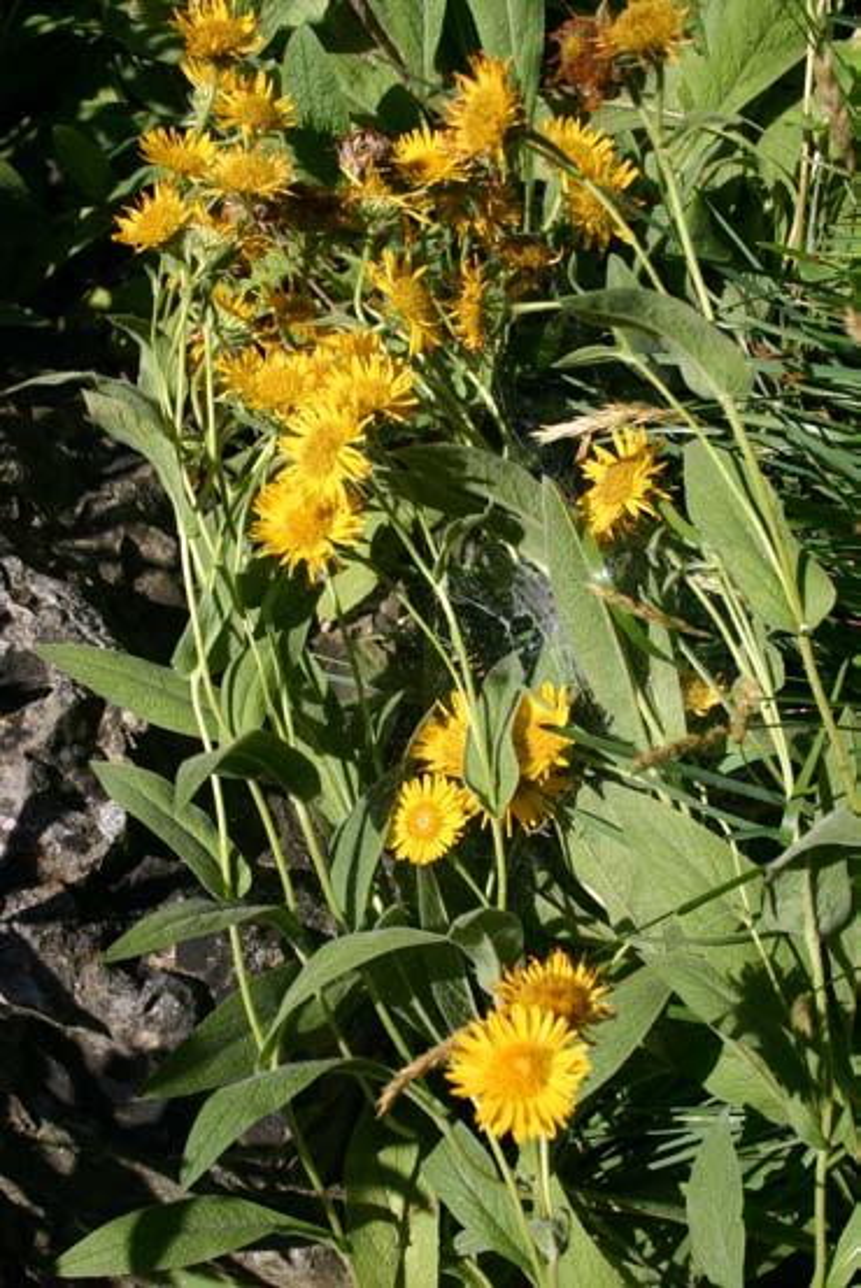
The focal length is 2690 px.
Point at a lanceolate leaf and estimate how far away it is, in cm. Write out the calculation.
Position in the image: (178, 1235)
Opposite edges: (59, 1258), (324, 1231)
Size in the image = √((324 - 59)² + (1258 - 1231)²) = 266 px
Real size ≈ 7.6 cm
Distance from the camera = focal length × real size / size in the image = 2690 × 7.6 / 266 = 76.9 cm
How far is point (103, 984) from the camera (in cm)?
84.6
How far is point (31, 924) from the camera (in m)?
0.847
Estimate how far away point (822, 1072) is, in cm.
74.2
